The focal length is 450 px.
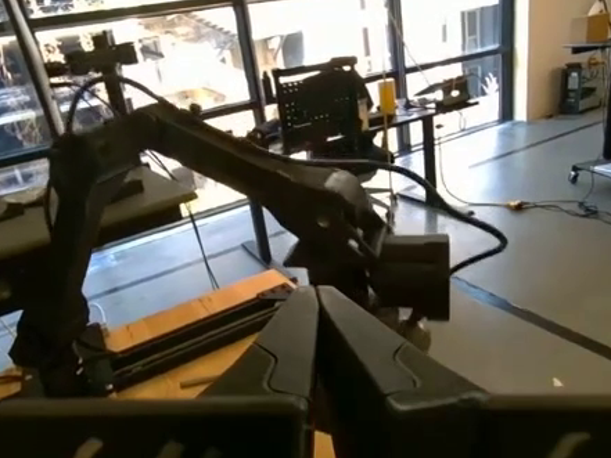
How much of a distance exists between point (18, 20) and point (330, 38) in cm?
359.0

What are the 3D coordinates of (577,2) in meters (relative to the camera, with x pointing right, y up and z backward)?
(3.016, 2.535, -5.145)

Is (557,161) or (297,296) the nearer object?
(297,296)

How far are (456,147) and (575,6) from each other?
7.128 feet

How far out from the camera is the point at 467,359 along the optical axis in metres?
1.884

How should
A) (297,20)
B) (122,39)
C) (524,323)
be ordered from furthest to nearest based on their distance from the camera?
(297,20) → (122,39) → (524,323)

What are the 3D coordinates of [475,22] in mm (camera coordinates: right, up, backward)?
(1851, 2255, -4986)

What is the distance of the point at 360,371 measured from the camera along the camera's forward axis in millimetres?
68

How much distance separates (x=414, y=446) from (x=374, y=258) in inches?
15.61

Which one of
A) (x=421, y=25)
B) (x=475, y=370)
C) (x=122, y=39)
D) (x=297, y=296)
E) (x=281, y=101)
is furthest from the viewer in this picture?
(x=421, y=25)

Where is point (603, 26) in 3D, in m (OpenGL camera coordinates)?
(1.905, 1.299, -2.974)

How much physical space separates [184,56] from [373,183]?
180.9 centimetres

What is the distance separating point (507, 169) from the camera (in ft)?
13.189

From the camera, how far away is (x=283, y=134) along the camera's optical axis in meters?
2.368

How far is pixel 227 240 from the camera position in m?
3.335

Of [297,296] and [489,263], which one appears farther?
[489,263]

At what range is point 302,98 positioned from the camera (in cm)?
236.9

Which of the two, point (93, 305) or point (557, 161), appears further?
point (557, 161)

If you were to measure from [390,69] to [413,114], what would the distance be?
1.865 meters

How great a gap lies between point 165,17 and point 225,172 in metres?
3.469

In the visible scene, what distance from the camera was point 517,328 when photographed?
2.018 metres

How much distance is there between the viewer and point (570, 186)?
344.8 cm

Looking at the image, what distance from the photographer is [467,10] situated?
4881 millimetres
